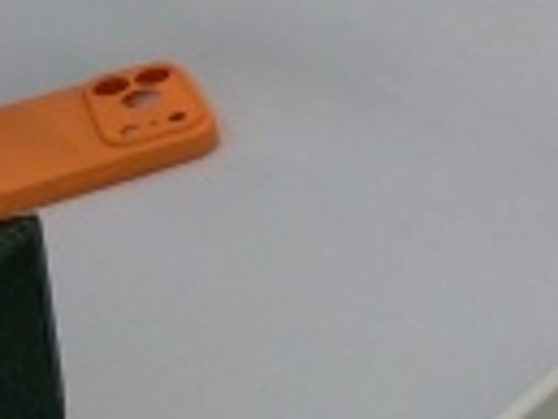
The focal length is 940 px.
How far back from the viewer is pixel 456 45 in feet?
1.484

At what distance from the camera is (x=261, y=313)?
31.5 cm

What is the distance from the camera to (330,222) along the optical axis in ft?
1.150

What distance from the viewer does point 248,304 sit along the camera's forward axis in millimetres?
321

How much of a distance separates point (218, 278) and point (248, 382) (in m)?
0.054

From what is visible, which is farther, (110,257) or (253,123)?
(253,123)

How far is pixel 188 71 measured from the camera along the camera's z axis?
0.469 m

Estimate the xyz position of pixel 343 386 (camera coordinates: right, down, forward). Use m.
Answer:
(0.020, 0.053, 0.283)

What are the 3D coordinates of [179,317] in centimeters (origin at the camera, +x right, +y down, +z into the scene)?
(-3.1, 3.6, 32.1)

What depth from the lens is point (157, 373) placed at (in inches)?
11.87

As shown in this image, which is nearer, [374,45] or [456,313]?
[456,313]

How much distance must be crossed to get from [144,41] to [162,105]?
0.331 feet

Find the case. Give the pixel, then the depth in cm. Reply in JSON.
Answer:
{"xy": [19, 161], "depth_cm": 39.6}

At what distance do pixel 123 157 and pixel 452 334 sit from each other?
0.162 metres

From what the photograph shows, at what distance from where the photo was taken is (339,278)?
32.4 centimetres

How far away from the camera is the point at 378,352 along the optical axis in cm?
29.2

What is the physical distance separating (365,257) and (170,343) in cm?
7.2

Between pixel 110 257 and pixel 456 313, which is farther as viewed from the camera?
pixel 110 257
